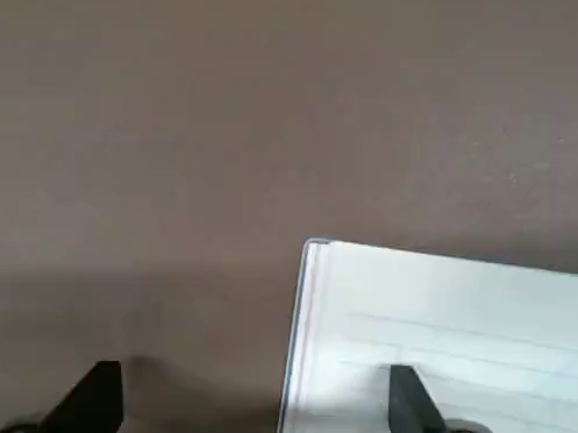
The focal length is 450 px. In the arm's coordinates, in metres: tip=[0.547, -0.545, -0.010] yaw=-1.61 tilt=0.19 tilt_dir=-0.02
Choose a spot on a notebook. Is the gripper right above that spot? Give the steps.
Notebook: pixel (528, 353)
Where the gripper would land: (257, 369)
Offset right in the image: about 0.087 m
Offset up in the image: about 0.008 m
Image right, in the arm's axes = (cos(yaw), sin(yaw)) = (cos(-1.61), sin(-1.61)) = (-0.039, -0.999)
Image up, in the arm's axes = (-sin(yaw), cos(yaw)) = (0.999, -0.039)
Move = offset right * image right + offset up * image up = 0.087 * (-0.039, -0.999) + 0.008 * (0.999, -0.039) = (0.005, -0.087) m
Target = tip + move = (0.547, -0.545) + (0.005, -0.087) = (0.552, -0.632) m
Distance to move = sqrt(0.005^2 + (-0.087)^2) = 0.087 m
Lined up (within 0.02 m)? 0.087 >= 0.02, so no
